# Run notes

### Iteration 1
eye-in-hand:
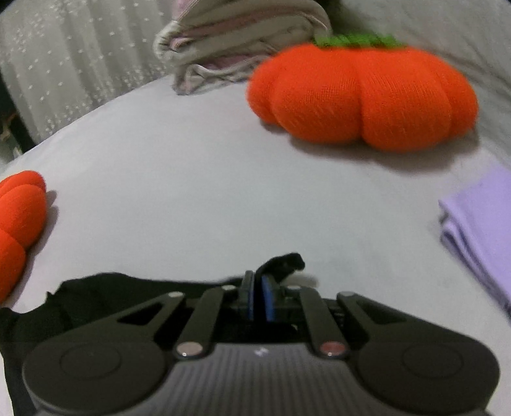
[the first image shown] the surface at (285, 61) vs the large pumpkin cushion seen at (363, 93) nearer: the large pumpkin cushion seen at (363, 93)
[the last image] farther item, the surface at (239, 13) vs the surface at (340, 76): the surface at (239, 13)

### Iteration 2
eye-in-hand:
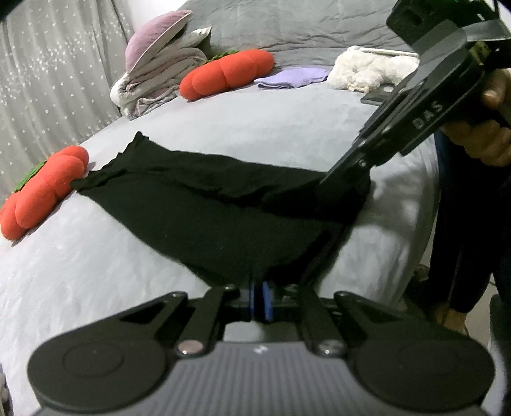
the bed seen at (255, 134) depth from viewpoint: 0.395m
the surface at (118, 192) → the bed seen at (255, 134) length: 0.260m

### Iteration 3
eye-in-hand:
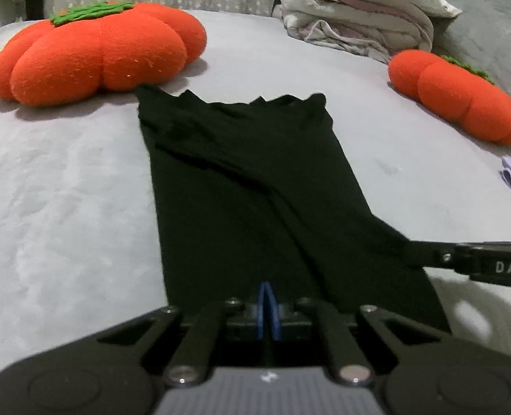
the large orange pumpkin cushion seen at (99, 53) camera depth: 0.285m
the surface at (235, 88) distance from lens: 0.412m

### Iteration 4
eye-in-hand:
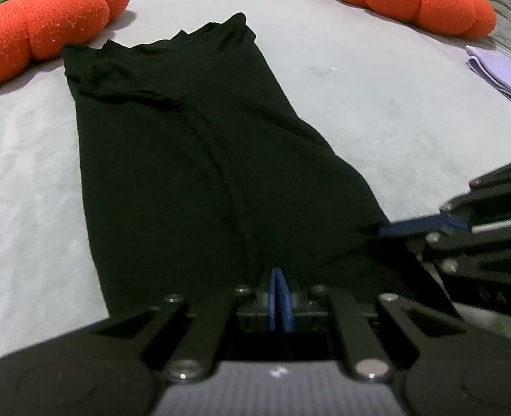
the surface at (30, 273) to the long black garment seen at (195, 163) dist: 0.130m
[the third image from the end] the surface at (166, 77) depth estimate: 1.004m
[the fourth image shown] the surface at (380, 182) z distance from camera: 0.217m
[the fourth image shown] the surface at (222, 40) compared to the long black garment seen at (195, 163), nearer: the long black garment seen at (195, 163)
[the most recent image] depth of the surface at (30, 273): 0.153m
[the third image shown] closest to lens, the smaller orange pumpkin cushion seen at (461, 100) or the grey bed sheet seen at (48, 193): the grey bed sheet
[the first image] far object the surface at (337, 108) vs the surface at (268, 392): the surface at (337, 108)
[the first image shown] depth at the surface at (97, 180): 0.402m
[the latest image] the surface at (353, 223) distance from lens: 0.184m
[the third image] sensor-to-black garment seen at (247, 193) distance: 0.226m
